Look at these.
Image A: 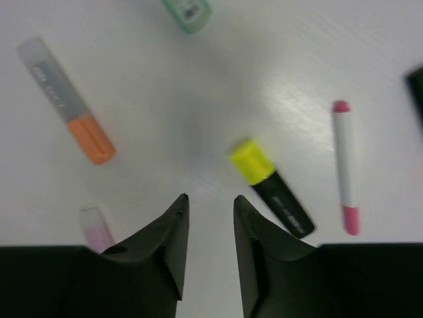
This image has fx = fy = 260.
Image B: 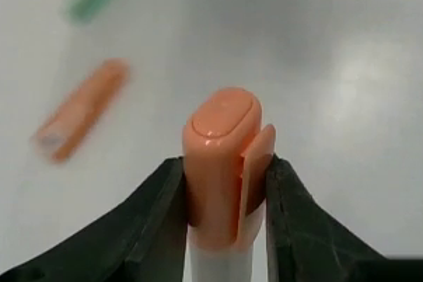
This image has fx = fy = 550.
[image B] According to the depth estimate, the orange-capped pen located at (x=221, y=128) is twelve centimetres from the camera.
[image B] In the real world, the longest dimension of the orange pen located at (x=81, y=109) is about nine centimetres.
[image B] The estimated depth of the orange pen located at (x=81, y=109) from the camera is thirty-nine centimetres.
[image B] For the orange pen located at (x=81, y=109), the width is three centimetres.
